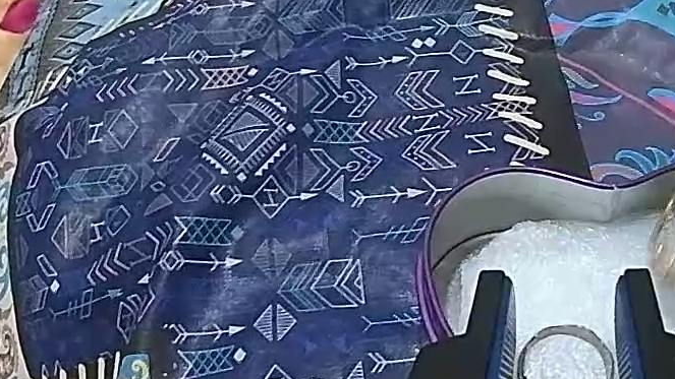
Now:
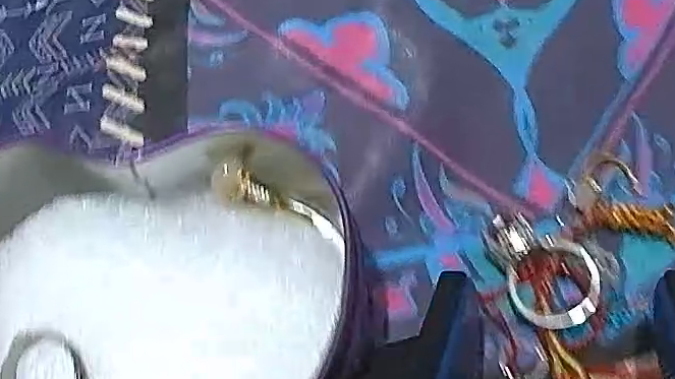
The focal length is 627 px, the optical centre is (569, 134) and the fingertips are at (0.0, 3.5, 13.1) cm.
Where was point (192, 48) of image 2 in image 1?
[576, 106]
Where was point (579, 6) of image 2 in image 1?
out of view
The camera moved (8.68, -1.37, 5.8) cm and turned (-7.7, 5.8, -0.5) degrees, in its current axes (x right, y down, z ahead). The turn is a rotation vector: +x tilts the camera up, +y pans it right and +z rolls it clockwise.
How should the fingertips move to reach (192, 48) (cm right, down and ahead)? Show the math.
Match in image 1: (576, 106)
Lens distortion: too large to triangulate
Estimated depth ≈ 15.1 cm
Right of the camera ≈ -10.5 cm
Down from the camera ≈ -2.4 cm
From the fingertips = (right, down, depth) - fingertips = (-10.5, -2.4, 15.1) - (0.0, 3.5, 13.1) = (-10.5, -5.9, 2.0) cm
If I closed now, would that point be between the fingertips? no
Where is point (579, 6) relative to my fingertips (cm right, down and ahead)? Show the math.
Match in image 1: out of view, so can't triangulate
Estimated depth ≈ 18.5 cm
Right of the camera = (x - centre x) × depth / focal length = (579 - 569) × 18.5 / 627 = 0.3 cm
Down from the camera = (y - centre y) × depth / focal length = (6 - 134) × 18.5 / 627 = -3.8 cm
From the fingertips = (right, down, depth) - fingertips = (0.3, -3.8, 18.5) - (0.0, 3.5, 13.1) = (0.3, -7.3, 5.4) cm
If I closed now, would that point be between the fingertips? no
